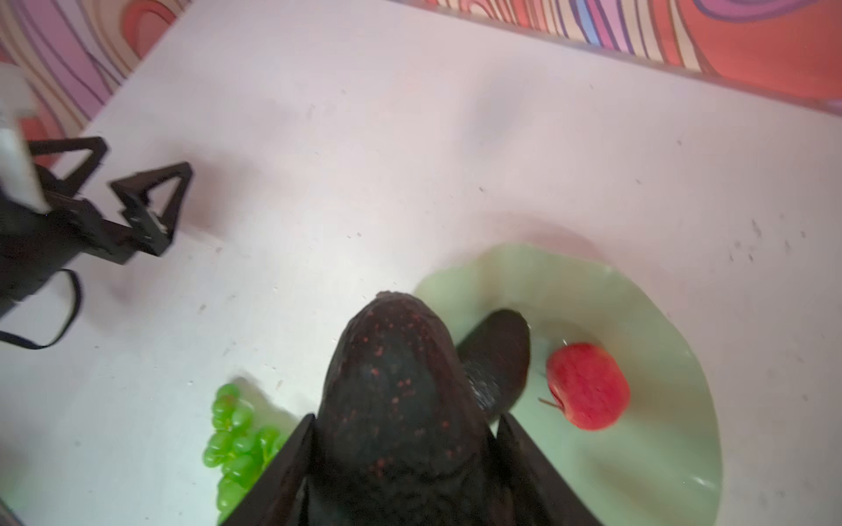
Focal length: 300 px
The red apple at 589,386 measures 2.0 inches across.
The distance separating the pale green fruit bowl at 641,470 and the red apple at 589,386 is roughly 2.6 inches.
